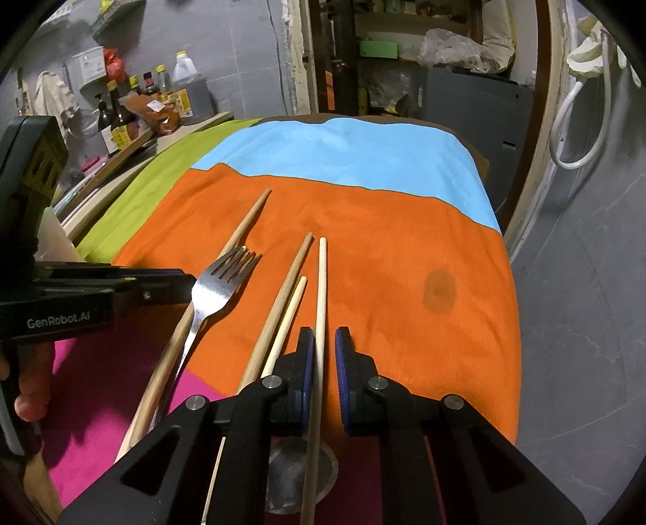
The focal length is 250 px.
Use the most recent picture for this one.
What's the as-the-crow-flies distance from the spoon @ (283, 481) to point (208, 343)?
8.6 cm
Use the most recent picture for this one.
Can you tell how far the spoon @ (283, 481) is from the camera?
7.5 cm
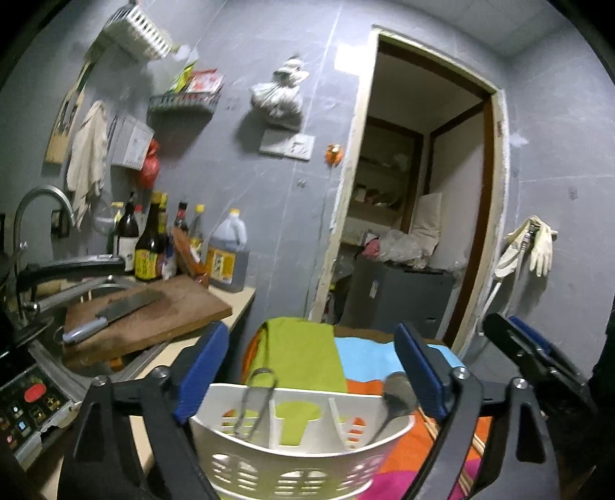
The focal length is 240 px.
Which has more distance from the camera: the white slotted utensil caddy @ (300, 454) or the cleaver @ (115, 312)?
The cleaver
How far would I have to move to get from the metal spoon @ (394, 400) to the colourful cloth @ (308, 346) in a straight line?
30.5 cm
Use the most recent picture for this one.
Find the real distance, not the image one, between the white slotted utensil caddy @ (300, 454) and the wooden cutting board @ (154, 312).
42.0 cm
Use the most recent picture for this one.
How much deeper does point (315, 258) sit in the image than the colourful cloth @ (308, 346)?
32.9 cm
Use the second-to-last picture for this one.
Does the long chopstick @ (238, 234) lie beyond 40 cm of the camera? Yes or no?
No
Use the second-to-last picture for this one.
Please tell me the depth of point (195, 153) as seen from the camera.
31.4 cm
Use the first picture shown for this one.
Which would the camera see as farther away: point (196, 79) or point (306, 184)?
Point (196, 79)
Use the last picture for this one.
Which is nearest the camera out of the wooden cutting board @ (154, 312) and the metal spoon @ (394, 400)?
The metal spoon
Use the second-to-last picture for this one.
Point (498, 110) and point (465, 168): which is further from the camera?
Point (498, 110)
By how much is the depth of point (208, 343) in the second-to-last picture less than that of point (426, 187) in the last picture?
169.8 cm
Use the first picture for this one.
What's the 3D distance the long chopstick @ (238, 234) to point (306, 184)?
8.4 cm
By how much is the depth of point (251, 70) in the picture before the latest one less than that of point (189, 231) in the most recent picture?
24.2 cm
